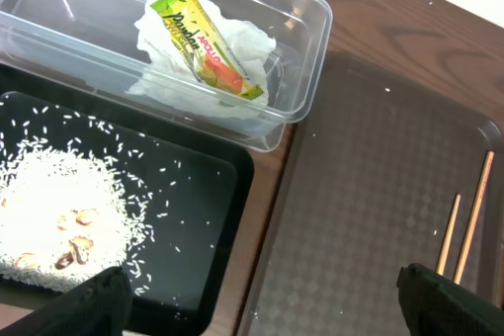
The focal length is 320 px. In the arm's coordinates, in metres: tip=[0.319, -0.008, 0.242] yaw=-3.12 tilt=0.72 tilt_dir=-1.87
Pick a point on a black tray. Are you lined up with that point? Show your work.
Black tray: at (215, 212)
Going straight down, the gripper lands at: (196, 252)
Error right in the image ≈ 0.019 m
Error up in the image ≈ 0.041 m
Image right, in the arm's axes = (cos(yaw), sin(yaw)) = (cos(-3.12), sin(-3.12)) = (-1.000, -0.022)
Image up, in the arm's axes = (-sin(yaw), cos(yaw)) = (0.022, -1.000)
Move = error right * image right + error up * image up = 0.019 * (-1.000, -0.022) + 0.041 * (0.022, -1.000) = (-0.018, -0.041) m
Target = tip + move = (0.319, -0.008) + (-0.018, -0.041) = (0.301, -0.049) m
Distance to move = sqrt((-0.018)^2 + (-0.041)^2) = 0.045 m
Lined up (within 0.02 m)? 0.045 >= 0.02, so no
